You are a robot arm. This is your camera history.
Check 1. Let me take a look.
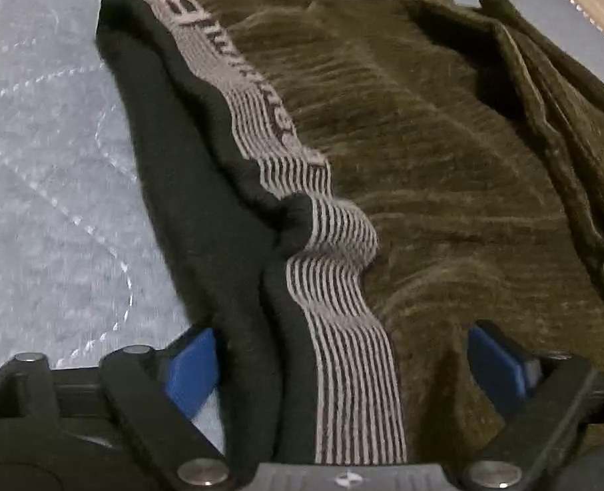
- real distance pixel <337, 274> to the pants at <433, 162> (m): 0.104
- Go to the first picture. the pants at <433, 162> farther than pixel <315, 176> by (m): 0.044
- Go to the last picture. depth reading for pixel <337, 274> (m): 0.168
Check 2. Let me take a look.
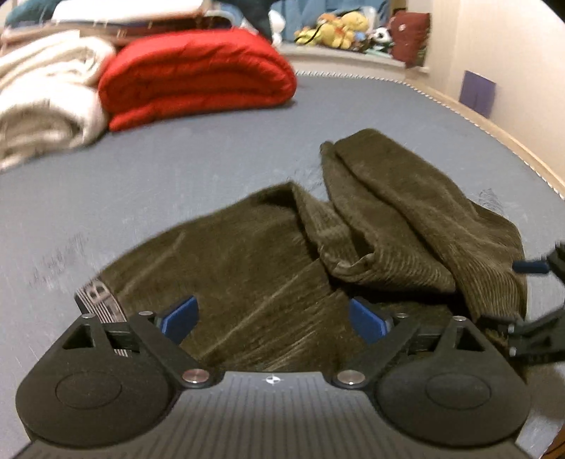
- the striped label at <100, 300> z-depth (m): 0.232
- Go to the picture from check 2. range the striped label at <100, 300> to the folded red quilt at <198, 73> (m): 0.621
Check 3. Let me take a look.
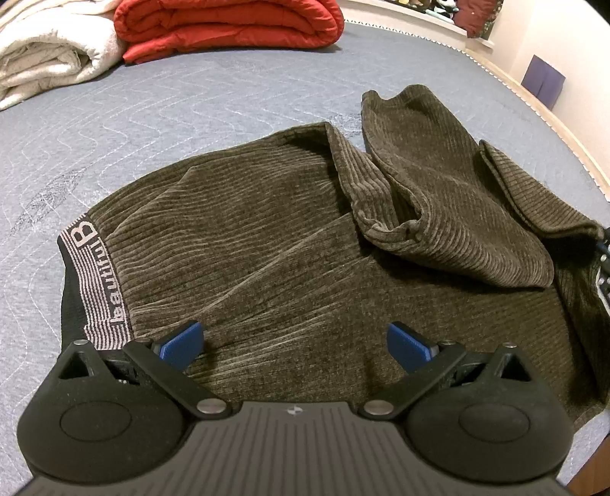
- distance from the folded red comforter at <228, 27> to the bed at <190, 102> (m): 0.329
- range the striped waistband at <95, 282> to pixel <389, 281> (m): 0.243
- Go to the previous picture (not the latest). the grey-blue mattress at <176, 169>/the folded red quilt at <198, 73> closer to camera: grey-blue mattress
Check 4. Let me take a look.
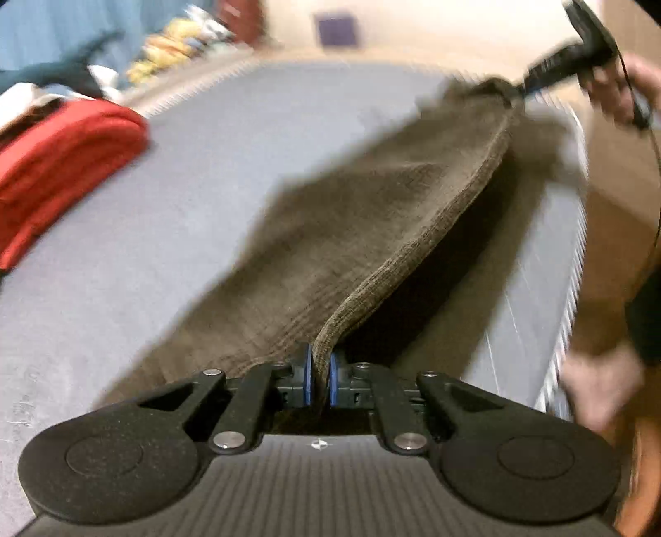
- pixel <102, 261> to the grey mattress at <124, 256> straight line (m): 0.055
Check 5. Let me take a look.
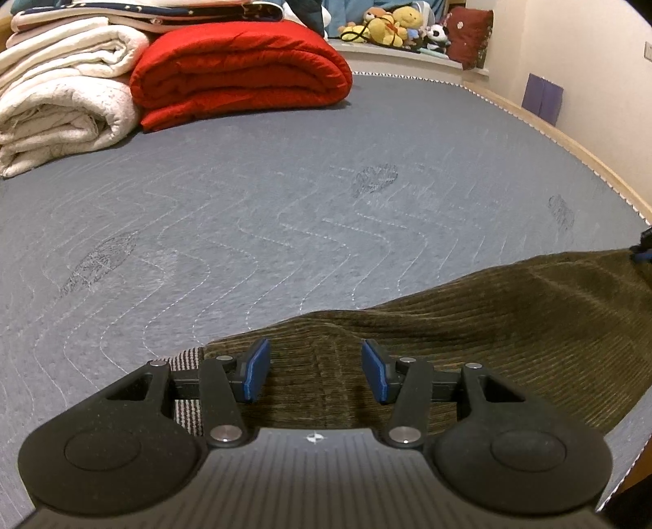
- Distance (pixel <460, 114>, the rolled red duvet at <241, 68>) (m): 0.706
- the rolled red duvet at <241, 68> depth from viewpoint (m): 0.601
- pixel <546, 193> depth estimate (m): 0.503
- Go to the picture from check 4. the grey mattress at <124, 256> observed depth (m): 0.390
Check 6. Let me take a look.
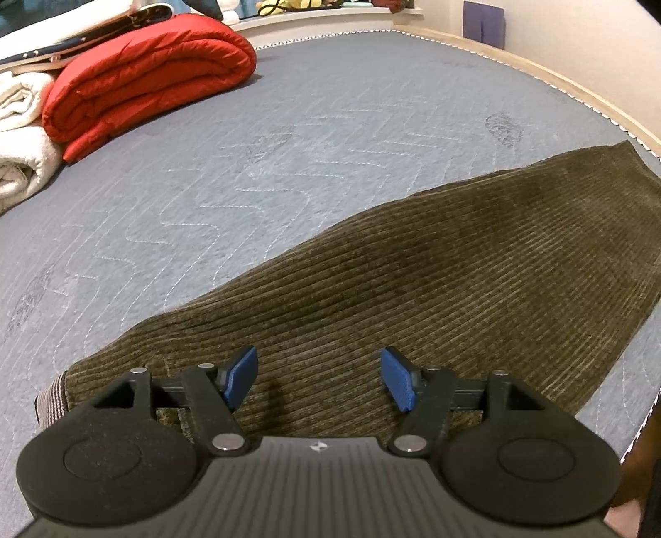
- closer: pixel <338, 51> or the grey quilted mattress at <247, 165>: grey quilted mattress at <247, 165>
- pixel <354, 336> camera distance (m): 0.177
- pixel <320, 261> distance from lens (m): 0.187
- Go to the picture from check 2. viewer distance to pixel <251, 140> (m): 0.565
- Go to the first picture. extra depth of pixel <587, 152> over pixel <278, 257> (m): 0.117
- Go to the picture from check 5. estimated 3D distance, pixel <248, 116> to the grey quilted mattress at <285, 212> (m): 0.455
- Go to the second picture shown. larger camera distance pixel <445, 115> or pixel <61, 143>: pixel <445, 115>
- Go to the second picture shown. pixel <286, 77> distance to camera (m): 0.661
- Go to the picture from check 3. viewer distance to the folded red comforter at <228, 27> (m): 0.520
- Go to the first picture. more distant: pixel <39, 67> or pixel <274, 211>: pixel <39, 67>
